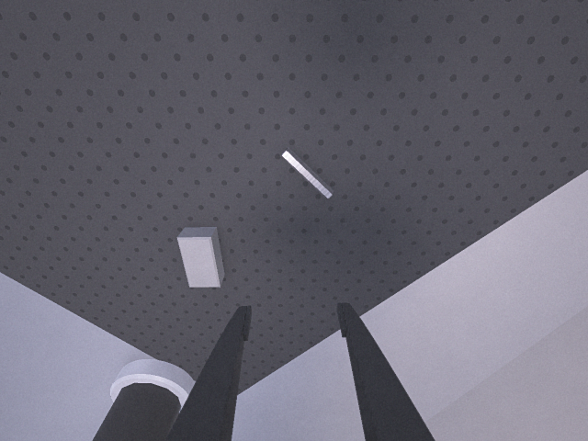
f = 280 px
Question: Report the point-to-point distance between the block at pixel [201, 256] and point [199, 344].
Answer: About 13.2 centimeters

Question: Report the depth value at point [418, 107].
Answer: About 18.8 centimeters

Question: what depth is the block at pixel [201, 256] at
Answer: About 22.2 centimeters

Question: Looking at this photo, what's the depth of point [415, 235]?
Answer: About 23.4 centimeters

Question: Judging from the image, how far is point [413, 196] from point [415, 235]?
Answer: About 3.7 centimeters

